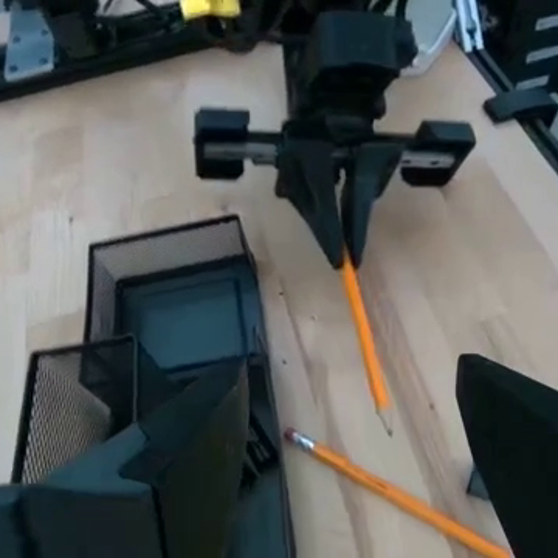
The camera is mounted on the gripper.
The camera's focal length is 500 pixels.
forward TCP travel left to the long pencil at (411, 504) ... 11.9 centimetres
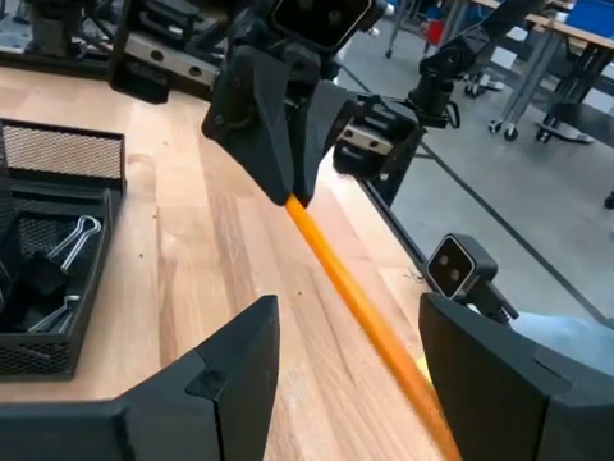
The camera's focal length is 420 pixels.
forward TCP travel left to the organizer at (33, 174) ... 24.8 centimetres
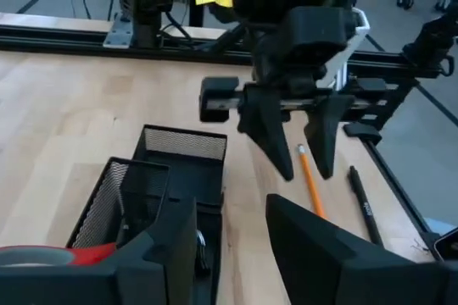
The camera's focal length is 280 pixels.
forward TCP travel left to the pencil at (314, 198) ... 20.3 centimetres
